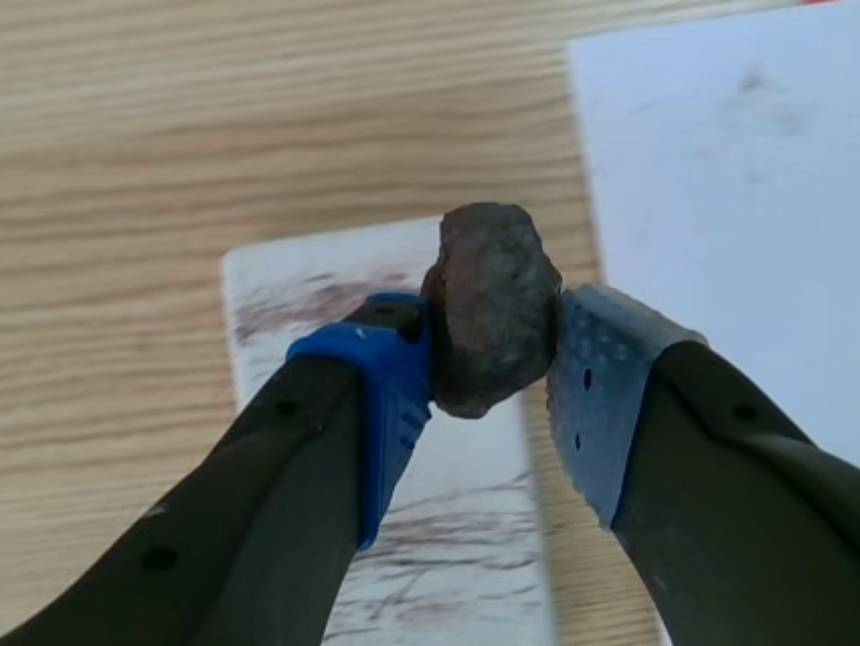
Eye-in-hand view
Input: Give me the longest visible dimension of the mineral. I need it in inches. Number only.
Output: 1.4
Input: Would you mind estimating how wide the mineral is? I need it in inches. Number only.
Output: 0.8
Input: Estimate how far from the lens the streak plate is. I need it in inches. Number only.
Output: 6.5
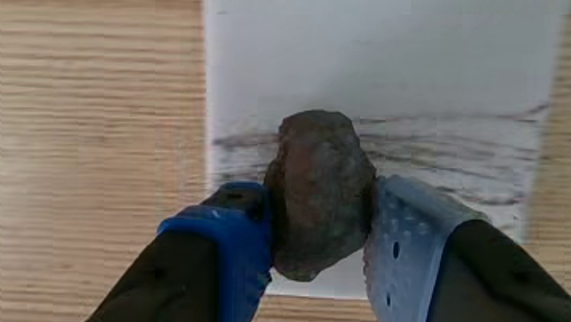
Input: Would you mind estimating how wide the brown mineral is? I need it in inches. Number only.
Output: 0.8
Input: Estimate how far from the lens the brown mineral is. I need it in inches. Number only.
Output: 4.9
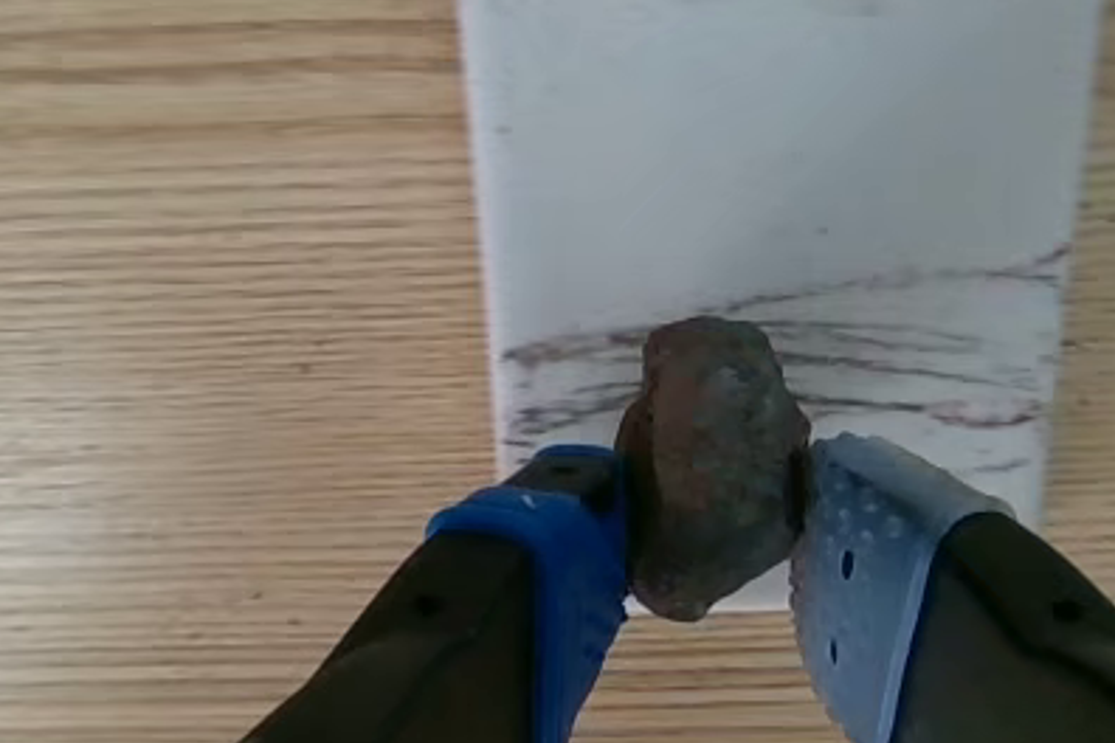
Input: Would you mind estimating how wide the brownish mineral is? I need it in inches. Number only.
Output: 0.8
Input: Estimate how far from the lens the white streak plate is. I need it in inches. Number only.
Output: 4.1
